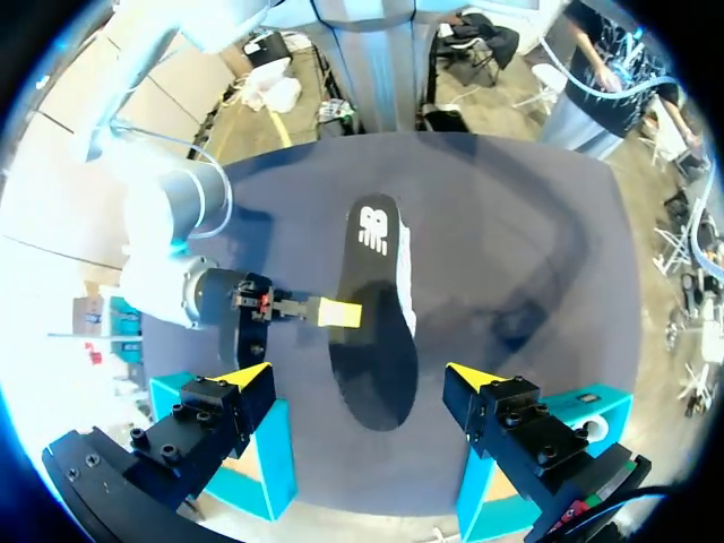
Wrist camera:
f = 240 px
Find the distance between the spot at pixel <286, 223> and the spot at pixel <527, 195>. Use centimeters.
57.6 cm

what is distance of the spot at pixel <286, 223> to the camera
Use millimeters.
531 mm

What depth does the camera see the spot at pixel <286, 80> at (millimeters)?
1462 mm

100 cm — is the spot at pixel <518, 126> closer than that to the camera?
no

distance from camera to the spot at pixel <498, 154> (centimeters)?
46.4 cm

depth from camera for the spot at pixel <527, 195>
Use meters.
0.436 m

